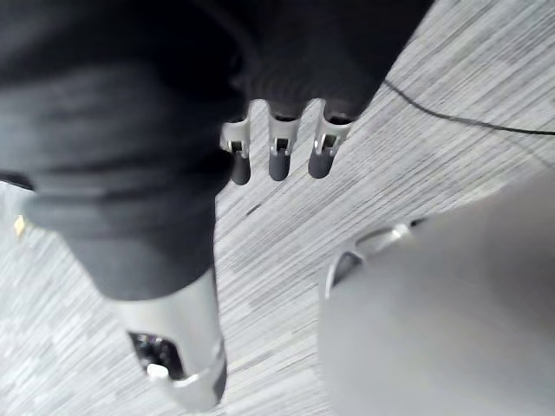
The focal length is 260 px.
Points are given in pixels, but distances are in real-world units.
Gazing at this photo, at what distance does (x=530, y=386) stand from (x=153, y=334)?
0.452 ft

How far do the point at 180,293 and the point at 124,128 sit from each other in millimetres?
44

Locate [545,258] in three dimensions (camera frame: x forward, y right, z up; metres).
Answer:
(0.109, 0.117, -0.017)

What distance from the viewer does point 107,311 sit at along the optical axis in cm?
87.1

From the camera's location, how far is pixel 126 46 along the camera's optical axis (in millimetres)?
43

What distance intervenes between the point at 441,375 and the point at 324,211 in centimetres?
44.4

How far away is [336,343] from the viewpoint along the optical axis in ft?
0.51

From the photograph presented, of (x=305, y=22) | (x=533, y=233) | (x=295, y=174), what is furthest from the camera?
(x=295, y=174)

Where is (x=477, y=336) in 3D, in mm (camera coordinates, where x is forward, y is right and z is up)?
(112, 90, -51)

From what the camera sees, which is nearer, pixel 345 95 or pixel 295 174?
pixel 345 95

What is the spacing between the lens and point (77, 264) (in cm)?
97.2

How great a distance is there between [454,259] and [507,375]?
0.170 ft

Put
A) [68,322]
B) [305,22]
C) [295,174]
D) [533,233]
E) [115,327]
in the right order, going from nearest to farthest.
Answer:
[305,22]
[533,233]
[295,174]
[115,327]
[68,322]

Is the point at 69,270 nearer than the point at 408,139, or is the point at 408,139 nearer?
the point at 408,139

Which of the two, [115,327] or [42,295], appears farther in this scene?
[42,295]

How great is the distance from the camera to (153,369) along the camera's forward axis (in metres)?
0.08

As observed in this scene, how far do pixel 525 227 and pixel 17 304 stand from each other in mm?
1772

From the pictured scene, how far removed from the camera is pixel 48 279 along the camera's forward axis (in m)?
1.08

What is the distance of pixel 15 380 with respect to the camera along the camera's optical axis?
1.21 metres

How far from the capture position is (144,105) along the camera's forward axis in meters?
0.05

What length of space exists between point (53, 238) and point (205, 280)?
4.382 ft

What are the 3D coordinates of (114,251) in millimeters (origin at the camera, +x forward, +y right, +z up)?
(63, -37, -8)

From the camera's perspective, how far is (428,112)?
0.48m
